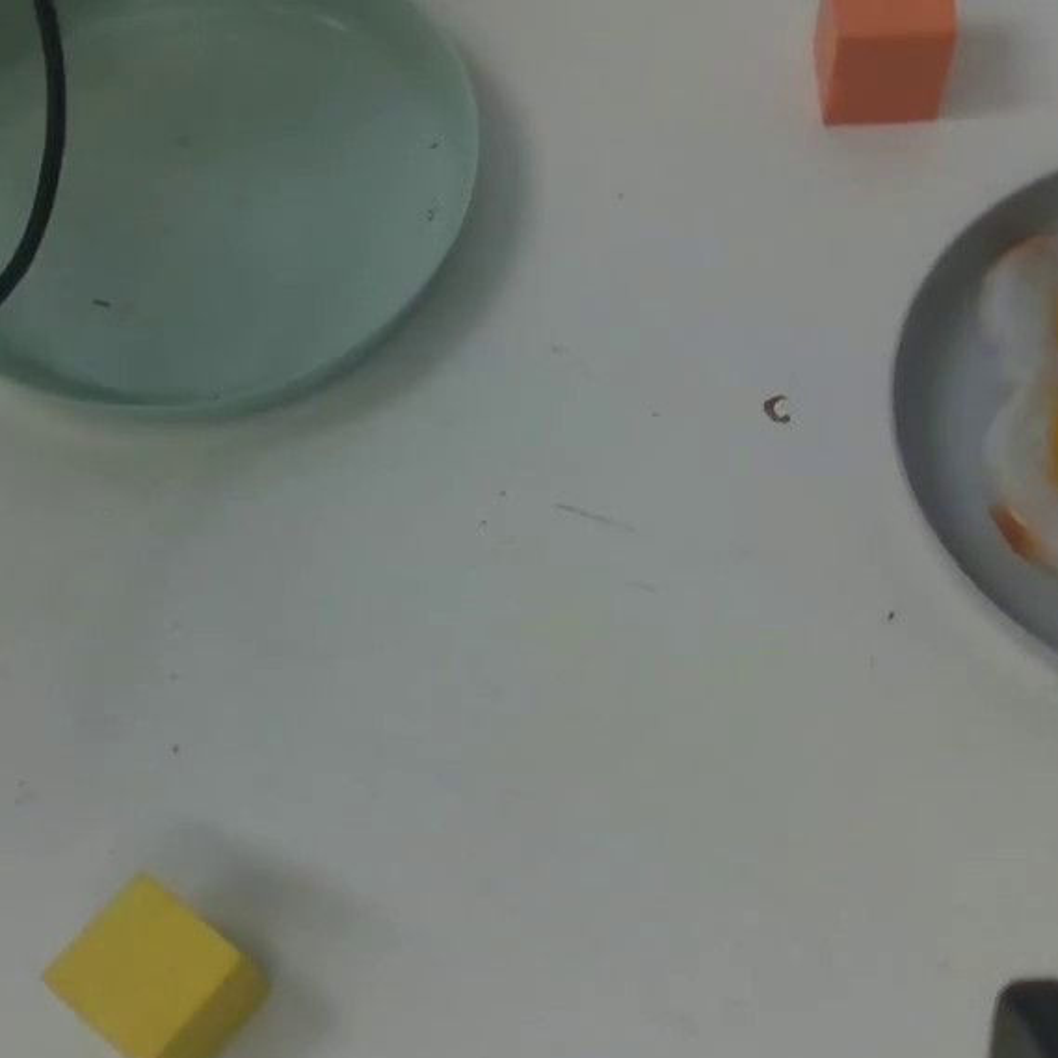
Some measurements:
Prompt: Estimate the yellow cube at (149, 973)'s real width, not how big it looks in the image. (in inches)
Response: about 1.7 in

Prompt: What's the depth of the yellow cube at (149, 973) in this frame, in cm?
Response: about 39.9 cm

